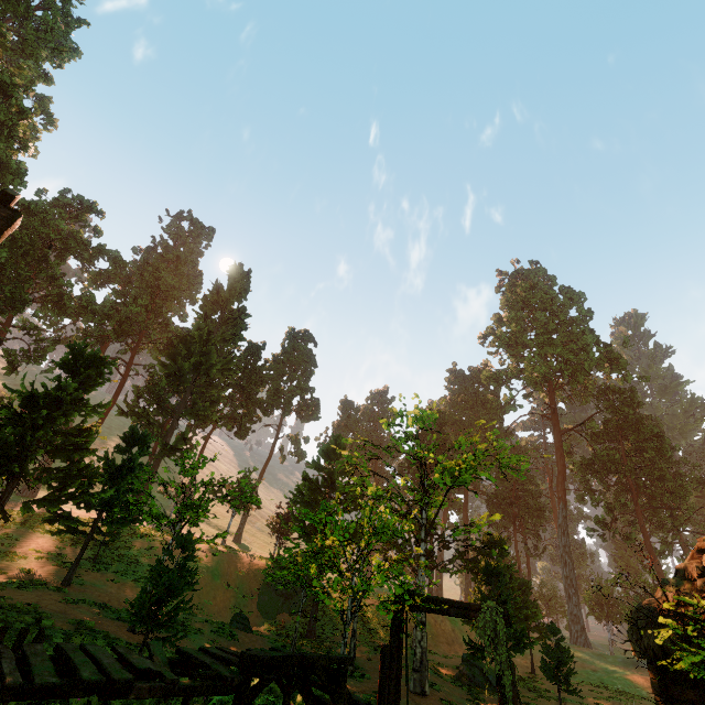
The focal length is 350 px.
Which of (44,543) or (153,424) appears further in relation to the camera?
(153,424)

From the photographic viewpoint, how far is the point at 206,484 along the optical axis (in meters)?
18.3

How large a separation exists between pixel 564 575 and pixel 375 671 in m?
32.1

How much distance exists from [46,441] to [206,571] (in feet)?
61.0

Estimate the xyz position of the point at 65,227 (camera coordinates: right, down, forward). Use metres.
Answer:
(-26.66, -11.62, 32.75)

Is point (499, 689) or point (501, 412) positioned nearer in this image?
point (499, 689)

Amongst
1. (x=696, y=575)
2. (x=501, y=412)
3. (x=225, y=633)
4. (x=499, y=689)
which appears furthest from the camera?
(x=501, y=412)

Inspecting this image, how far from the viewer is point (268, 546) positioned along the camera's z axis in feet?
161

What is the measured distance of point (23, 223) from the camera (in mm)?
30703

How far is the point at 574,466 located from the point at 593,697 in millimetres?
30831

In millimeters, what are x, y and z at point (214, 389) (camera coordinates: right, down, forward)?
(-16239, 4335, 41406)

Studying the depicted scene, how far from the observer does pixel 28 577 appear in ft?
59.9

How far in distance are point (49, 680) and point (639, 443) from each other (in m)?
55.0

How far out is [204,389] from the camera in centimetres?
4116

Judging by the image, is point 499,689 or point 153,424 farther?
point 153,424

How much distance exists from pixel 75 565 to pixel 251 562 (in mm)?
14443

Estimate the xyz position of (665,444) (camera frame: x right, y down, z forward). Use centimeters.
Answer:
(3628, 1065, 4081)

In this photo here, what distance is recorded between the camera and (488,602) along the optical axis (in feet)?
35.1

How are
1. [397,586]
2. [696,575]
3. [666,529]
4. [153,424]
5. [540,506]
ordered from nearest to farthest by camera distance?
[397,586] < [696,575] < [153,424] < [666,529] < [540,506]

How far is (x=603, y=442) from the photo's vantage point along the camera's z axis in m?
46.4

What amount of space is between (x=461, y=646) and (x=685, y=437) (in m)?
68.0

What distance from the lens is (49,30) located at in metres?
42.9

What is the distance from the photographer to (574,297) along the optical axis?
174ft
